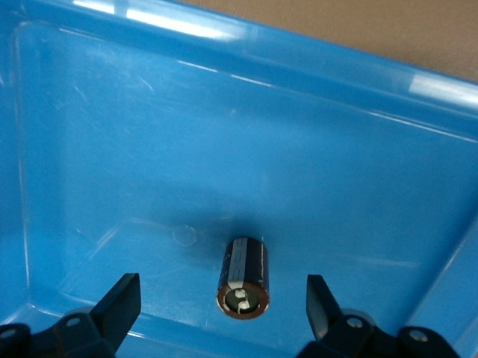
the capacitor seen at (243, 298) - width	0.028m.
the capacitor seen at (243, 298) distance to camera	0.159m.
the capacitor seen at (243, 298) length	0.049m.
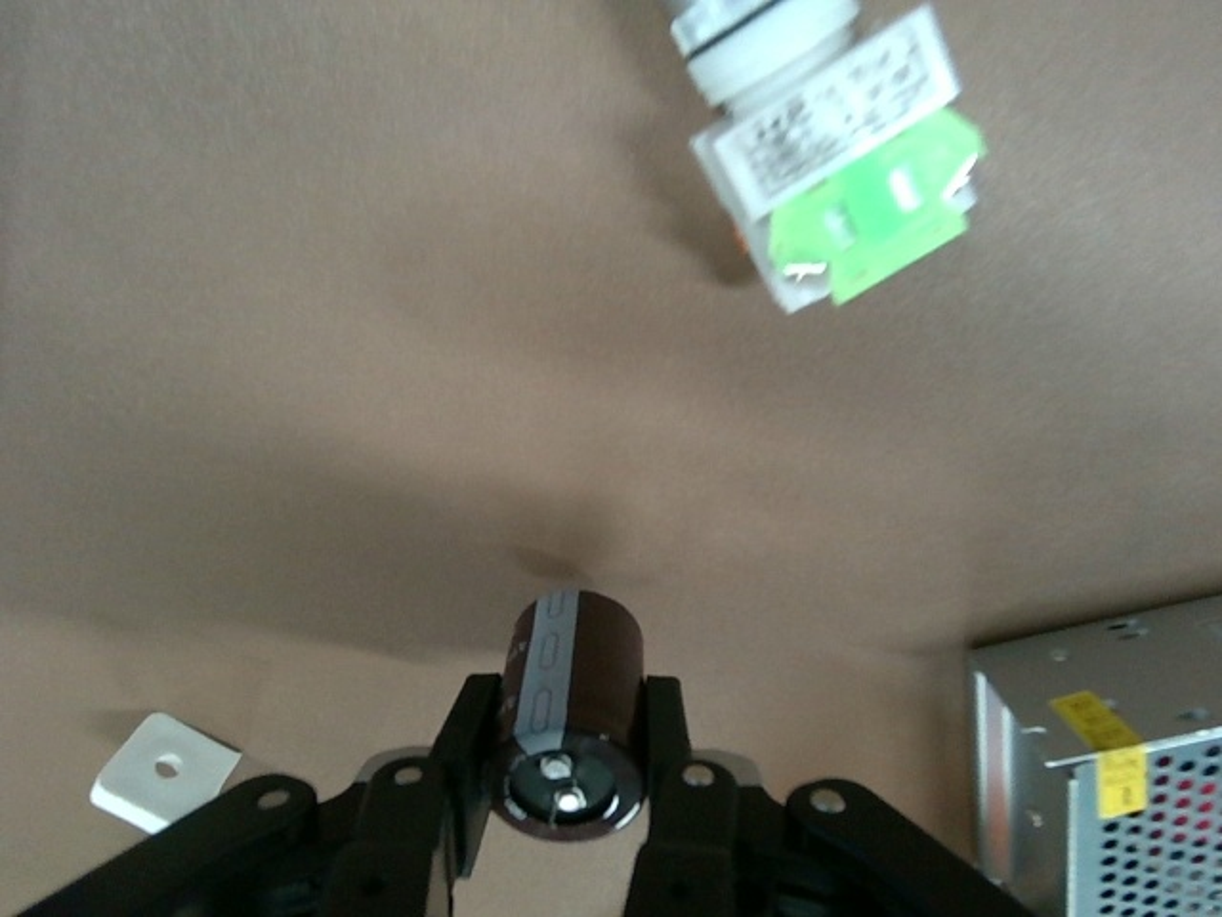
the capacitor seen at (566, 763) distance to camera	0.130m.
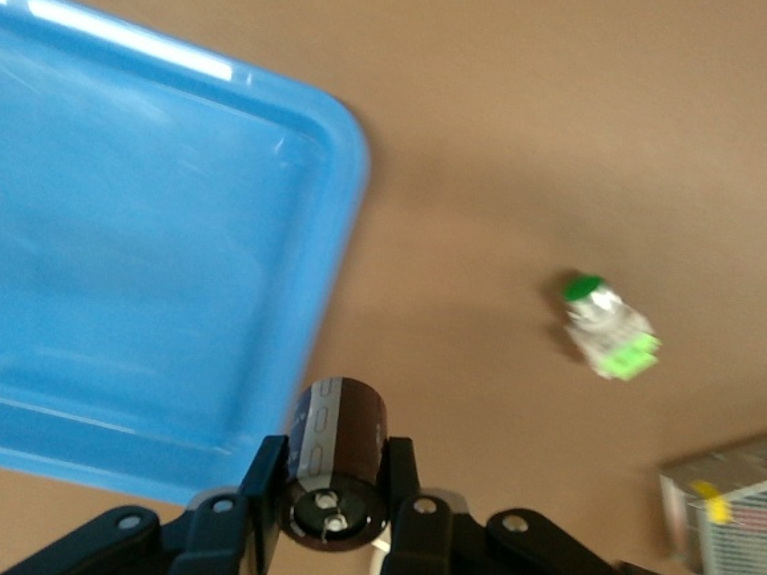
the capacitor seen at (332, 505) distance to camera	0.132m.
